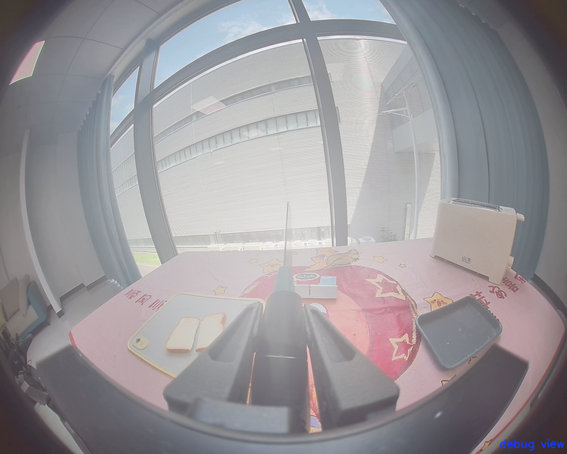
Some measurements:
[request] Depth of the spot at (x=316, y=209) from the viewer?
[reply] Looks like 87.6 cm.
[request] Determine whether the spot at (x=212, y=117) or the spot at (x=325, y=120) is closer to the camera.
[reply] The spot at (x=325, y=120) is in front.
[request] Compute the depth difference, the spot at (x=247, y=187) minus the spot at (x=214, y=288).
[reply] The spot at (x=247, y=187) is farther by 56.8 cm.
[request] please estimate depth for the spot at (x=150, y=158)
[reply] Roughly 101.1 cm.
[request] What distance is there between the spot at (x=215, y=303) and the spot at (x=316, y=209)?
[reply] That's roughly 72.2 cm.
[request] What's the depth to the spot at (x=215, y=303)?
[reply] Roughly 30.2 cm.
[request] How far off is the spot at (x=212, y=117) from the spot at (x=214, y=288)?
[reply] Approximately 106.3 cm.
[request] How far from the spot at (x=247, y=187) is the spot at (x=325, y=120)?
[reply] Best guess: 58.1 cm.
